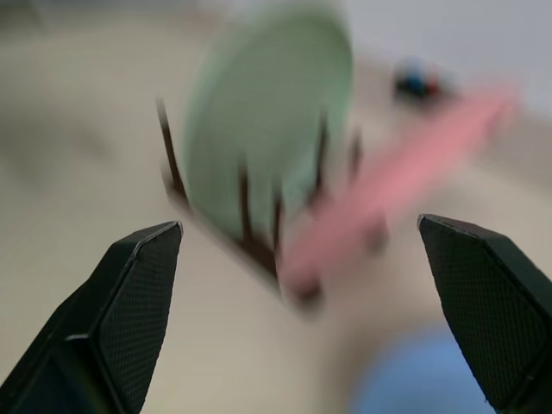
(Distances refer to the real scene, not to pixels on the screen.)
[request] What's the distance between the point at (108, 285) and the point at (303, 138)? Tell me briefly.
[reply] roughly 27 cm
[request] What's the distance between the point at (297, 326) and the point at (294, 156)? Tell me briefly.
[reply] roughly 15 cm
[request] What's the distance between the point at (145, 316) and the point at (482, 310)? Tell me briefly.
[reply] roughly 7 cm
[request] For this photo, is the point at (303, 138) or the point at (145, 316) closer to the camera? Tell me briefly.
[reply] Going with the point at (145, 316).
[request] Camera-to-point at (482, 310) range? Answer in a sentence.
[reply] It's 7 cm away.
